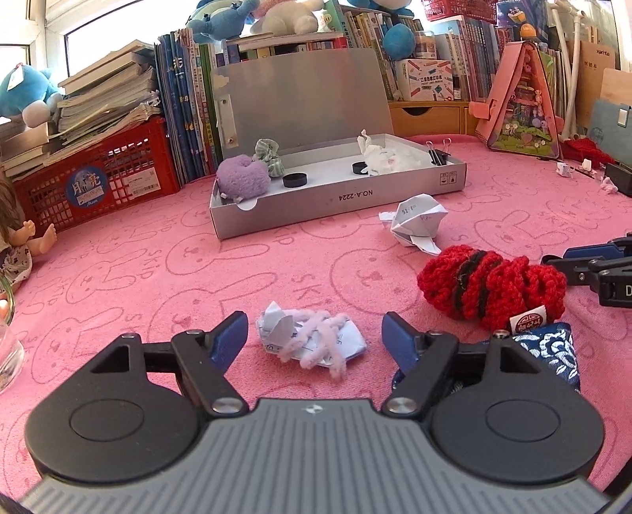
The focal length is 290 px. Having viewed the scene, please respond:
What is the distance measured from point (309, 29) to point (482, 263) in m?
0.56

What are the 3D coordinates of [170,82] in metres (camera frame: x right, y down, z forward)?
(-0.257, -0.293, 0.417)

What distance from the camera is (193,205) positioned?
40.8 cm

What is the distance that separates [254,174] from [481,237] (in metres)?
0.28

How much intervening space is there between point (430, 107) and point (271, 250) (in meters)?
0.52

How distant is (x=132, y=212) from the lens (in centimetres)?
44.1

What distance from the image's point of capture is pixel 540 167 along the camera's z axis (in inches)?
16.20

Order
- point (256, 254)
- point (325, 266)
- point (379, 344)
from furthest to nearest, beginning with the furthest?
point (256, 254) → point (325, 266) → point (379, 344)

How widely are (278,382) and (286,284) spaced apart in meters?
0.09

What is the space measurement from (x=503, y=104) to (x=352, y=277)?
51.2 centimetres

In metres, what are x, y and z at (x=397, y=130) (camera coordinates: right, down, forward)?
(0.170, -0.246, 0.563)

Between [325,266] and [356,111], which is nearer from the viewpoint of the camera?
[325,266]

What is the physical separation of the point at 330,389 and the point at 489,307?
0.09 meters

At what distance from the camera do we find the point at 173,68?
0.41 m

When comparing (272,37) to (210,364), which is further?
(272,37)

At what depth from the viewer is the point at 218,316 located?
0.641 feet

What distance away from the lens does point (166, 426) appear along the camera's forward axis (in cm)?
4.8

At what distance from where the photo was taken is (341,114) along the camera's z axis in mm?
507

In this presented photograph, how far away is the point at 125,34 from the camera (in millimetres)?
493

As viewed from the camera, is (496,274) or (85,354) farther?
(85,354)

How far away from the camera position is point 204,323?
19.0 centimetres

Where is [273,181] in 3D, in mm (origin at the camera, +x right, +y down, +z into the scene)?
(-63, -100, 430)

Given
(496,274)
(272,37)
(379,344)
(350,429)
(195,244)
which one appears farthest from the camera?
(272,37)
